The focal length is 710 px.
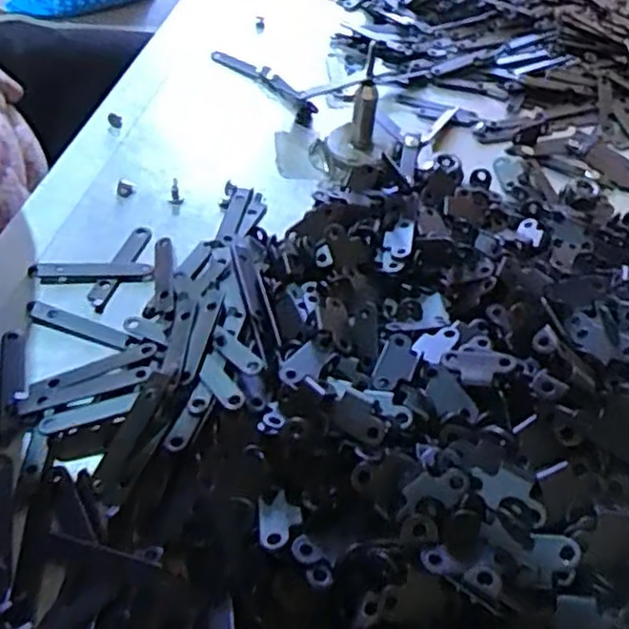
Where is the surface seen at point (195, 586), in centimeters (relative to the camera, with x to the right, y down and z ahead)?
(-3.8, 8.9, 23.8)

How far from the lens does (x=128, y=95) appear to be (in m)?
0.43

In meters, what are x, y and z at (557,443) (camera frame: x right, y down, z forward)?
(0.085, 0.045, 0.242)

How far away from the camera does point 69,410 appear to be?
276 millimetres

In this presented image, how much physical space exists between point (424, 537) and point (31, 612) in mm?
125

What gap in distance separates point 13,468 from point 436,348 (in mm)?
164

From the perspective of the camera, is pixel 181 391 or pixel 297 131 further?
pixel 297 131

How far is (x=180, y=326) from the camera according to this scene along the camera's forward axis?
30.1 cm

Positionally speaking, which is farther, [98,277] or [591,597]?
[98,277]

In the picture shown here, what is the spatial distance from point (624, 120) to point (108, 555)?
393 mm

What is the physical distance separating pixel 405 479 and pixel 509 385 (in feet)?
0.20

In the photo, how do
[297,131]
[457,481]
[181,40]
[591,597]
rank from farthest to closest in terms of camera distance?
1. [181,40]
2. [297,131]
3. [457,481]
4. [591,597]

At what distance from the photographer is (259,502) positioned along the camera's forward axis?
0.25 metres

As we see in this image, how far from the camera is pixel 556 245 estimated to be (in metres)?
0.35

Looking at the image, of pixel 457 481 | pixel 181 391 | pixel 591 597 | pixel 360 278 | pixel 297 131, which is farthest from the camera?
pixel 297 131

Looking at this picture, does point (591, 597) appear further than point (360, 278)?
No

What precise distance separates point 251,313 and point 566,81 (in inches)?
11.61

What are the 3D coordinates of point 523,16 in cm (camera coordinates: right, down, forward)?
(15.3, -21.8, 50.3)

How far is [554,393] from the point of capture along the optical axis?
0.814 feet

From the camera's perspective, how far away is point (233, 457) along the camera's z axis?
261mm

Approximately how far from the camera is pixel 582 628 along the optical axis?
20.8 cm

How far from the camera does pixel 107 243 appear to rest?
344mm

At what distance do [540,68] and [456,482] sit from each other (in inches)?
13.46
